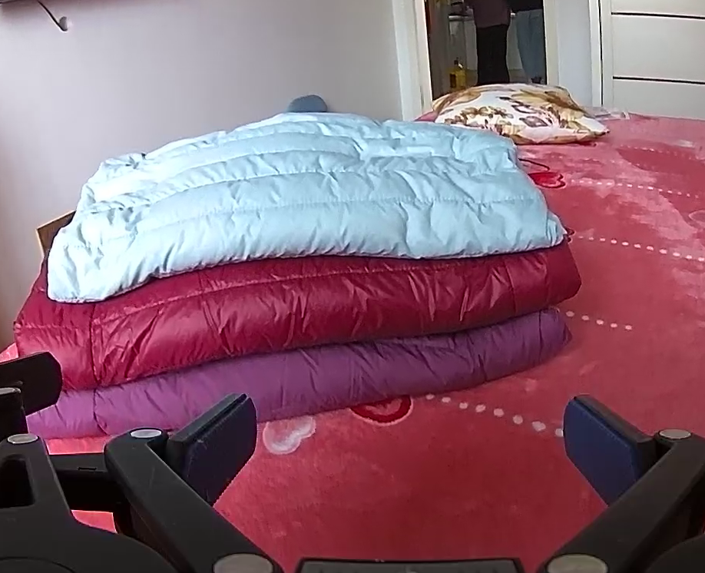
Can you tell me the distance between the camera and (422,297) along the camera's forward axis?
32.7 centimetres

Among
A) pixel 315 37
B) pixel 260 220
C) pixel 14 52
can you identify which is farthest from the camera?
pixel 315 37

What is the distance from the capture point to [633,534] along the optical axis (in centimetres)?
6.0

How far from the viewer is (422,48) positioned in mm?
2810

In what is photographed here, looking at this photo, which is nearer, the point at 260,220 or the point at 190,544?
the point at 190,544

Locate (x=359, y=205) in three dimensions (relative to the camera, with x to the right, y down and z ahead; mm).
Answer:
(4, -46, 326)

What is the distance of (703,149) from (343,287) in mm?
1237

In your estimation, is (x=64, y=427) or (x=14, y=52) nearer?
(x=64, y=427)

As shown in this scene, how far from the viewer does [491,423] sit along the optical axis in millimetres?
327

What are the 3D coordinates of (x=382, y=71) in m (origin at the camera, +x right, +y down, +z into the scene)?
(0.143, -1.130, 2.869)

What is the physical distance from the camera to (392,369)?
34.3 cm

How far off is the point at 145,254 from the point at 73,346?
0.241 feet

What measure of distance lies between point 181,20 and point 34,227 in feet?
2.954

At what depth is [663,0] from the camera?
1899mm

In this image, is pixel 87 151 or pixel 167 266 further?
pixel 87 151

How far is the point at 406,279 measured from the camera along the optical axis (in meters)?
0.327

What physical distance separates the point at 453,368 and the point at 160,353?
0.177m

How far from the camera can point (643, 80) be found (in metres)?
2.104

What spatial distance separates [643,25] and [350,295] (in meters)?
2.347

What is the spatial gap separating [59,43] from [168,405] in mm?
1621

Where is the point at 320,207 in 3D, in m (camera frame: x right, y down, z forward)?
(-0.018, -0.045, 0.321)

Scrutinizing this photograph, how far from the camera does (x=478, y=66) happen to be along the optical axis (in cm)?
320.8

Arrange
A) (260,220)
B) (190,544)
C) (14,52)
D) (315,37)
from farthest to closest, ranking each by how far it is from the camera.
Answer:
(315,37), (14,52), (260,220), (190,544)
